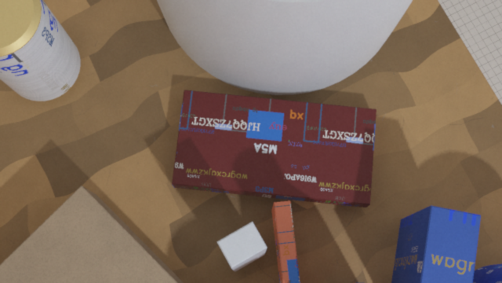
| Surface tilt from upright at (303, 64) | 1 deg |
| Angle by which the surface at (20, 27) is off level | 0 deg |
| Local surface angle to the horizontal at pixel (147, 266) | 0 deg |
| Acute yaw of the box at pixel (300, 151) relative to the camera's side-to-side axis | 6 deg |
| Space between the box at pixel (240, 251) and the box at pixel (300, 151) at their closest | 1.2 inches |
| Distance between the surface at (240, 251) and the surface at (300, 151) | 5.1 inches |
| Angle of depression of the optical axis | 78 deg |
